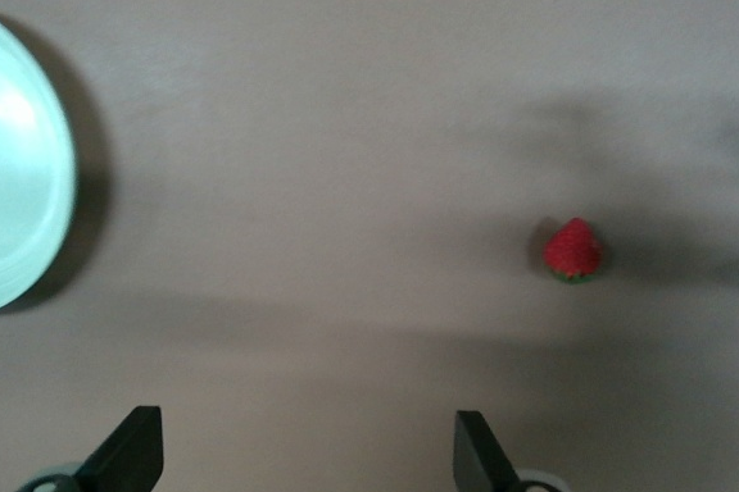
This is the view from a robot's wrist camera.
Would an arrow drawn from the gripper pointing toward the red strawberry at (574, 247) aim to the right or left?
=> Right
Would it be wrong to say the red strawberry at (574, 247) is in the left half of the picture?
=> Yes
